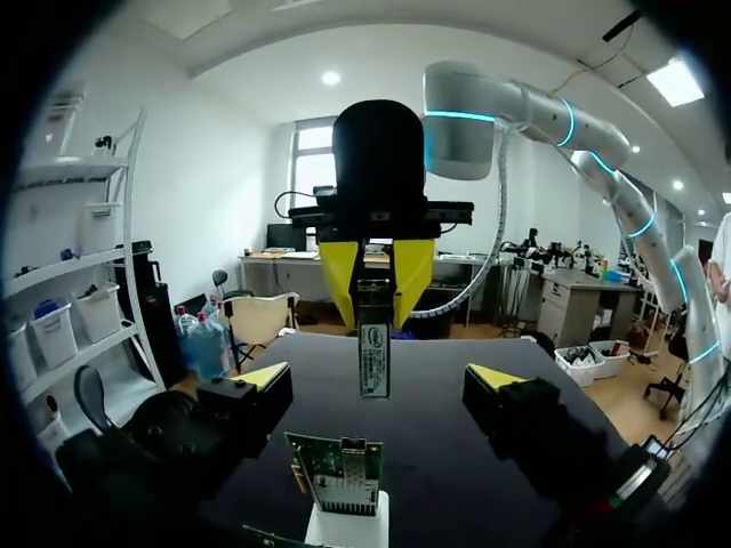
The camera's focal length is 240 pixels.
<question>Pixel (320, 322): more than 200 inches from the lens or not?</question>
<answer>No</answer>
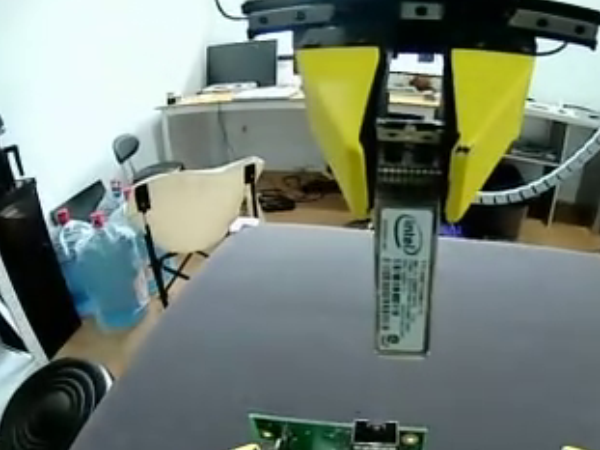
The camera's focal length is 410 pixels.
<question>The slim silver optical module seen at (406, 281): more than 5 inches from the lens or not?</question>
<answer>No</answer>
